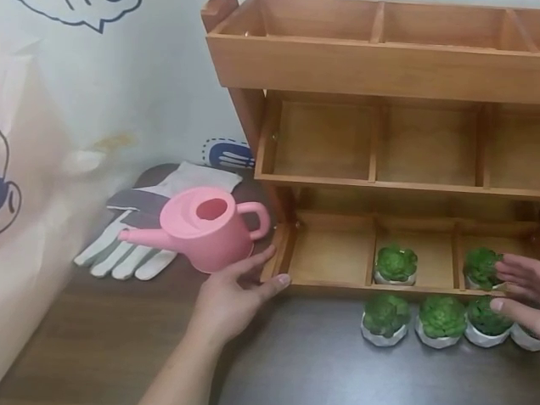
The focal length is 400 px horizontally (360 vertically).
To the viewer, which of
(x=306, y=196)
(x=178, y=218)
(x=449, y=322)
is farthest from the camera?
(x=306, y=196)

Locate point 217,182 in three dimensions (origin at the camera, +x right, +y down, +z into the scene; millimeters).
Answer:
(-90, -41, 781)

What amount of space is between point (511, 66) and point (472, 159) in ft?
0.640

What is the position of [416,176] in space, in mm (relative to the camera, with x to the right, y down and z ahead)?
(175, -35, 466)

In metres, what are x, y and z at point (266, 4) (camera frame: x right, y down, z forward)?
(-0.005, -0.227, 0.419)

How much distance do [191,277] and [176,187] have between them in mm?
206

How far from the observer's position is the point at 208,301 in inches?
20.68

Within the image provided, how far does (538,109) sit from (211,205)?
0.456 m

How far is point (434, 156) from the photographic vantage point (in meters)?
0.461

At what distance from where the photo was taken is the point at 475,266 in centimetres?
51.5

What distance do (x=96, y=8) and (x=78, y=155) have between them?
30.5 cm

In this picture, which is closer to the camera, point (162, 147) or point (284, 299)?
point (284, 299)

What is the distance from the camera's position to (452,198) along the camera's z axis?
2.159ft

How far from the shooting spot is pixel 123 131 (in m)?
0.726

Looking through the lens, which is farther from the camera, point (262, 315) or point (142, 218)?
point (142, 218)

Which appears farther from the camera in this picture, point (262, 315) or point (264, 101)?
point (262, 315)

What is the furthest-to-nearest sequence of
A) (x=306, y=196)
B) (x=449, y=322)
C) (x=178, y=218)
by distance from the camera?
(x=306, y=196) > (x=178, y=218) > (x=449, y=322)

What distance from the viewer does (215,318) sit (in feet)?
1.667

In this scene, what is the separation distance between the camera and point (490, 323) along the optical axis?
0.471 metres

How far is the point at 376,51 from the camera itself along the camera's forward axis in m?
0.301

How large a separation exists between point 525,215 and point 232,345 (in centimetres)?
50.9

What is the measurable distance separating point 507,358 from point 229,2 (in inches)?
22.01

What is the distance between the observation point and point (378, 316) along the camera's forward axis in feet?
1.663
